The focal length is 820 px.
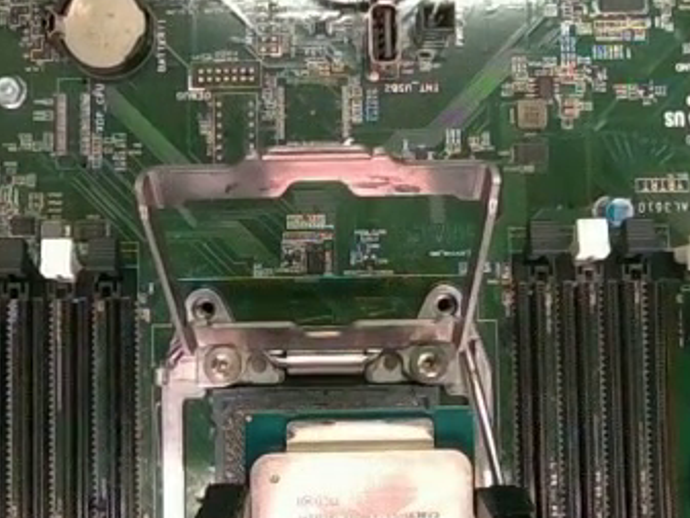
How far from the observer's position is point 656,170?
192 mm

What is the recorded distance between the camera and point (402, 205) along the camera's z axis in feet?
0.626

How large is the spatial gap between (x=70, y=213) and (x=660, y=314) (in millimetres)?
137

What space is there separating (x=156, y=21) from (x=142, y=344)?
0.251 ft

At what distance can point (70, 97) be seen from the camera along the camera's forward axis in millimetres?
189

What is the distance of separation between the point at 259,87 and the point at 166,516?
10.2 centimetres

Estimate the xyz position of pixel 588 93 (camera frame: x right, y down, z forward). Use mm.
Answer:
(57, -39, 191)

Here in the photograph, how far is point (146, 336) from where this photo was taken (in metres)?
0.188

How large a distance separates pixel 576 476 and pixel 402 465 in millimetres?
54

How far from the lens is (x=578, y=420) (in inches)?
7.45

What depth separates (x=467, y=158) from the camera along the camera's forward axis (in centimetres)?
19.0

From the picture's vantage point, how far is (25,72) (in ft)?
0.619

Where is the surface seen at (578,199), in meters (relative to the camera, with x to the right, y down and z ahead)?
(0.054, -0.014, 0.191)

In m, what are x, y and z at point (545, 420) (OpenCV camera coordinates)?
(0.045, 0.037, 0.189)

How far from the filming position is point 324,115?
190 mm

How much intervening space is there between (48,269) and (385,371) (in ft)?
0.254

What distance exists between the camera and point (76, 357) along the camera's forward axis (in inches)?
7.34

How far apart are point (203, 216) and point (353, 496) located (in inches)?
2.86
